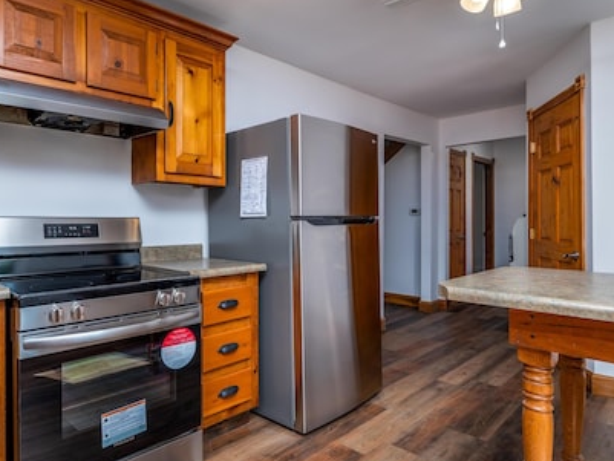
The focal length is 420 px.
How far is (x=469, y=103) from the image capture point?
16.0 ft

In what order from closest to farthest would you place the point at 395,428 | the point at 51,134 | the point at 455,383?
the point at 51,134, the point at 395,428, the point at 455,383

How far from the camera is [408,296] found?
5637 millimetres

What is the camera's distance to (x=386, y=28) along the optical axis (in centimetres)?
285

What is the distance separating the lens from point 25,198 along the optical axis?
6.29 ft

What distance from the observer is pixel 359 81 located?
13.2 ft

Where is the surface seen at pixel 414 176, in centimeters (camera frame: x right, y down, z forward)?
(134, -69, 554)

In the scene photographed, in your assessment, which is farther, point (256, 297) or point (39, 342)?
point (256, 297)

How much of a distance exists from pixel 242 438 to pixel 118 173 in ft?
5.37

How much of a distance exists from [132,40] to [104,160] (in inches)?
26.2

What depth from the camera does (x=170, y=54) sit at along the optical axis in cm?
214

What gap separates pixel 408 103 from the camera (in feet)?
15.8

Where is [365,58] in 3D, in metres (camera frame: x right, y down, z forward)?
(0.45, -1.39, 3.41)

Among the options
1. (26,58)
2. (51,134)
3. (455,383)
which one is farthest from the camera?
(455,383)

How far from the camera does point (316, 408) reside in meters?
2.37

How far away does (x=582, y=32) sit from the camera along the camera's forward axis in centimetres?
315

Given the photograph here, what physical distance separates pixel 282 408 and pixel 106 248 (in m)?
1.33

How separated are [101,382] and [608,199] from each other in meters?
3.24

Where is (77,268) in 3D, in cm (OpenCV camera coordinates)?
(-116, 19, 198)

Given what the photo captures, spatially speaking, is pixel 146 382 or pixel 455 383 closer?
pixel 146 382

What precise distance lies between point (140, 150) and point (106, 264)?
2.17 ft

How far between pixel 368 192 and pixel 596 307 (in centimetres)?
166
